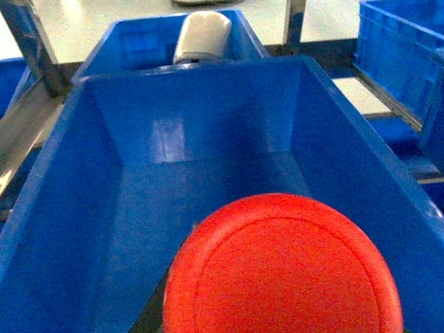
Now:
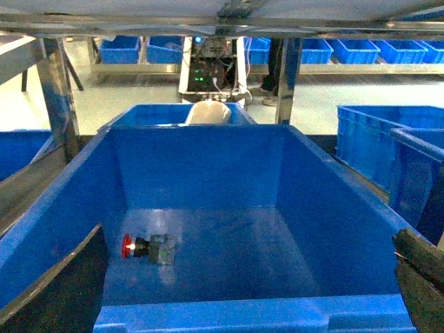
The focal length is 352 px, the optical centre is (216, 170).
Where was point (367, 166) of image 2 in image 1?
[393, 82]
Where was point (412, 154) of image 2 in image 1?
out of view
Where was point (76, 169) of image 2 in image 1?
[47, 170]
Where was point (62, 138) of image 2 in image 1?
[39, 68]
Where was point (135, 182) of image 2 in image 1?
[127, 137]
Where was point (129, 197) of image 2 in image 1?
[123, 155]
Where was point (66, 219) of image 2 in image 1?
[45, 242]
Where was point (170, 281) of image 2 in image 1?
hidden
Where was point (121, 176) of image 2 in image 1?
[110, 132]
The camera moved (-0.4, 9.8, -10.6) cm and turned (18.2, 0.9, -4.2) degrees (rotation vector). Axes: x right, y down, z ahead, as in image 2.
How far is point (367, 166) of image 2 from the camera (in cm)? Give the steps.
Match in image 1: (393, 82)
Lens distortion: small
Corrected for the turn = (393, 82) rotated by (-18.2, -0.9, 4.2) degrees = (384, 208)
Shift in y = 208 - 166 = 42 px
Pixels from centre = 208 - 170 = 38 px
Depth = (focal length * move down - pixels from centre * move ahead) / shift = (352 * 9.8 - 38 * (-10.6)) / 42 = (3449.6 - (-402.8)) / 42 = 3852.4 / 42 = 91.7 cm
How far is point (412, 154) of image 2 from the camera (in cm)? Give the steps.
Match in image 1: out of view, so can't triangulate
Depth ≈ 62.7 cm
